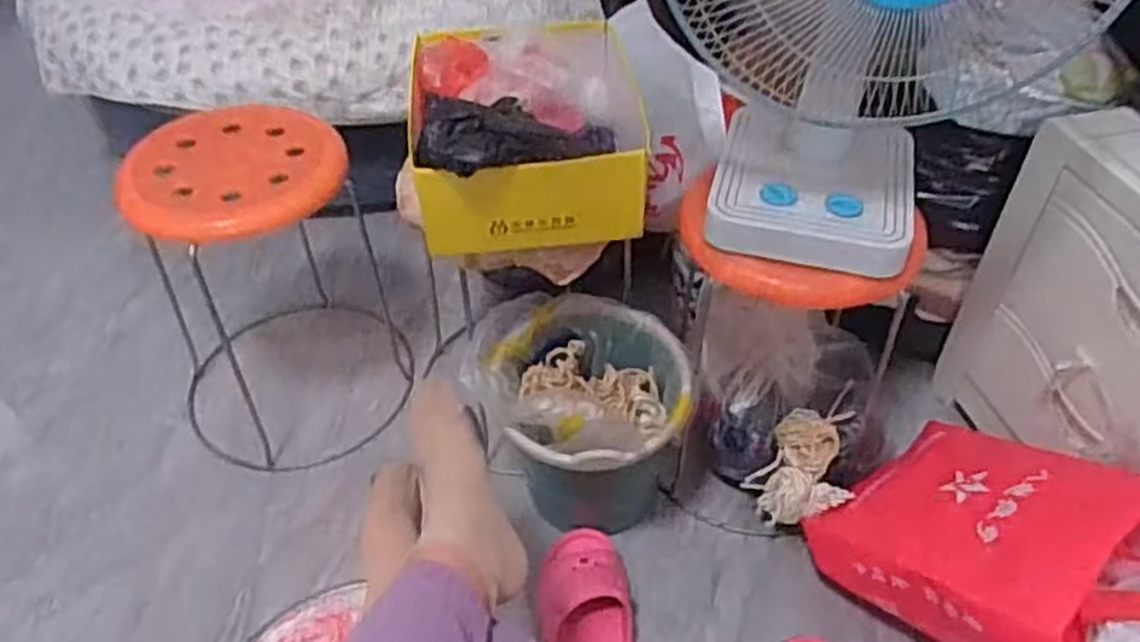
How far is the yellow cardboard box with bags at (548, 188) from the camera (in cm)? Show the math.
Edge pixels: (407, 135), (648, 135)
Real size ≈ 29.1 cm
Size in pixels = 648 − 407 = 241 px
Focal length ≈ 860 px
Depth = focal length × real size / size in pixels = 860 × 29.1 / 241 = 103.8 cm
